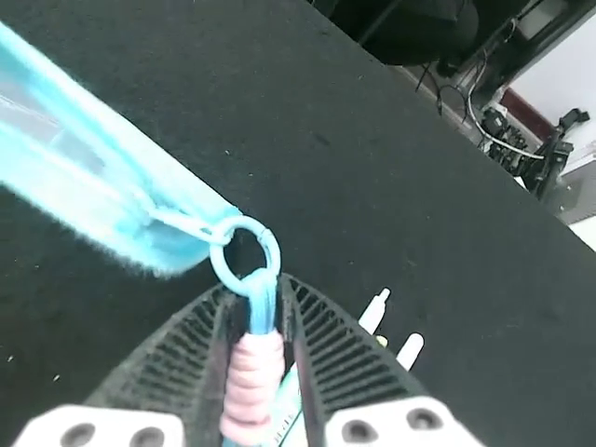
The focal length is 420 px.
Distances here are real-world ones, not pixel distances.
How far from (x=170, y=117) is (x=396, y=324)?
240 millimetres

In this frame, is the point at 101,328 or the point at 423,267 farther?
the point at 423,267

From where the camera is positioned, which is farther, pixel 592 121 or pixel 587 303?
pixel 592 121

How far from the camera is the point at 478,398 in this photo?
333mm

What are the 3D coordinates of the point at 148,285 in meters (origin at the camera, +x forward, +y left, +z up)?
(0.284, 0.097, -0.044)

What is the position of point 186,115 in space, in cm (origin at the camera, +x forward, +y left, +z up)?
(33.6, 8.4, 8.3)

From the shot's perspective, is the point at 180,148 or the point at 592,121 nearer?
the point at 180,148

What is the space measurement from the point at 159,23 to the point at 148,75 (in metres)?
0.055

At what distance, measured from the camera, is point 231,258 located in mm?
308

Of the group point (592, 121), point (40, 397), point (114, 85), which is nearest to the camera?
point (40, 397)

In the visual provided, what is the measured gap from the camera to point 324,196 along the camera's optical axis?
0.351 metres

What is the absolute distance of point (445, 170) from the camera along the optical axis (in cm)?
40.3

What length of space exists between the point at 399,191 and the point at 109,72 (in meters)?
0.257

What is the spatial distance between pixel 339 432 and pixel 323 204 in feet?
0.913

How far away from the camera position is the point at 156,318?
0.911 ft

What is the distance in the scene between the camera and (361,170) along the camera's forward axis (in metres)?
0.371

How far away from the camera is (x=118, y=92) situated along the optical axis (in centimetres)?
32.5

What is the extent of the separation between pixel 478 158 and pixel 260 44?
23.9 cm

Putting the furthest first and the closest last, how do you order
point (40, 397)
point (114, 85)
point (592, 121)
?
1. point (592, 121)
2. point (114, 85)
3. point (40, 397)

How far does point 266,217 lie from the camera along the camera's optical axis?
328 mm

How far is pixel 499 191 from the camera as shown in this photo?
416 millimetres

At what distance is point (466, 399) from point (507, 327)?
0.078m

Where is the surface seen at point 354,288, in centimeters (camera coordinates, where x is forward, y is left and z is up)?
(33.2, -4.8, -5.4)
